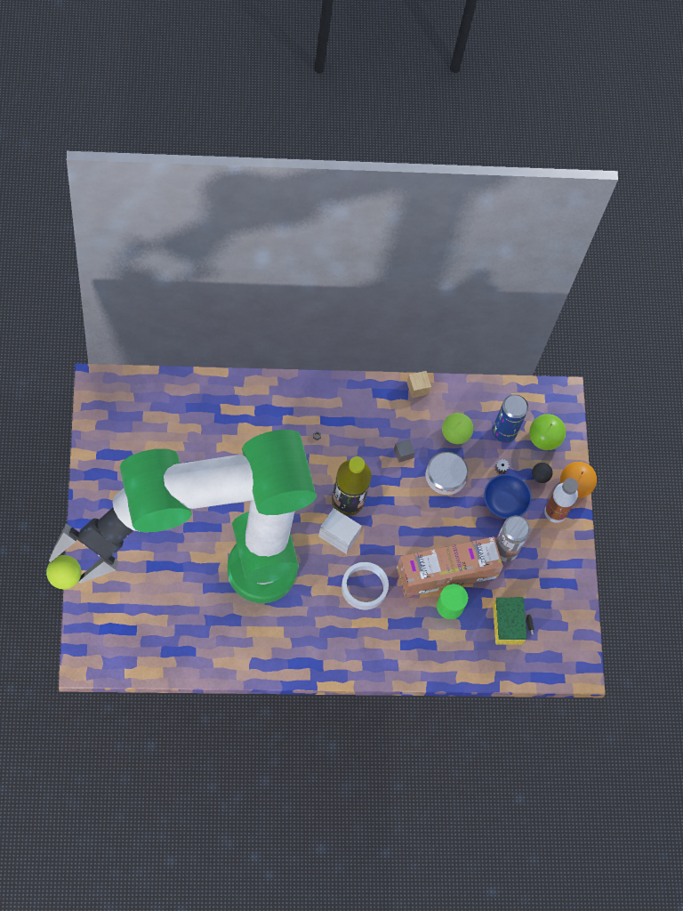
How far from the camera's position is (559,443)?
11.929 ft

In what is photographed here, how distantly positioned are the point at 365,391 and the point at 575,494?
503 mm

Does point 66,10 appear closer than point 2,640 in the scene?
No

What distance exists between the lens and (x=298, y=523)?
11.697ft

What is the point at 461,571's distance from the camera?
3.479 meters

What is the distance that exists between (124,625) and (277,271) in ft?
2.905

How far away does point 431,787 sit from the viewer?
413.1cm

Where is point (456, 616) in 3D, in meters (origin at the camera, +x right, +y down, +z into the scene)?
(0.229, 0.322, 3.508)

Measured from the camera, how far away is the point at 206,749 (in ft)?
13.517

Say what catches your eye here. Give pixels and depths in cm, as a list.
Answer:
- ball (542, 472): 361.0 cm
- bottle (351, 486): 344.8 cm

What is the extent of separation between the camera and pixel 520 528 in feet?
11.345

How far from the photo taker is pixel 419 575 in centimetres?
346.8

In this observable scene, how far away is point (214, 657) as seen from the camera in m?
3.444

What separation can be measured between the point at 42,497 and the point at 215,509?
901 millimetres

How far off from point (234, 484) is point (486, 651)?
747 millimetres

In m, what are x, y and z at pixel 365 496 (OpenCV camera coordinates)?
(0.049, 0.083, 3.537)

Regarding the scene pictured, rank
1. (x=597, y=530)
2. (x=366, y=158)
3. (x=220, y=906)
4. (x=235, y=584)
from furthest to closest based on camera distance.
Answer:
1. (x=366, y=158)
2. (x=597, y=530)
3. (x=220, y=906)
4. (x=235, y=584)

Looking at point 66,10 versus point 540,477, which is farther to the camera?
point 66,10
